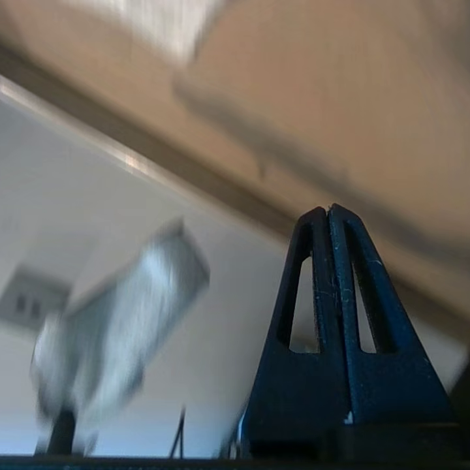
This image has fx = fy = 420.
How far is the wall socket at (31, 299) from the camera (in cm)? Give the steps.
Real size ≈ 8.9 cm
Opposite edges: (21, 327), (41, 274)
Size in the image = √((41 − 21)² + (327 − 274)²) = 57 px
Distance from the camera = focal length × real size ÷ size in the image = 420 × 8.9 ÷ 57 = 65.6 cm
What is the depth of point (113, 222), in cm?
70.4
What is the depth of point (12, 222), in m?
0.649
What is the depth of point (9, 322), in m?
0.661
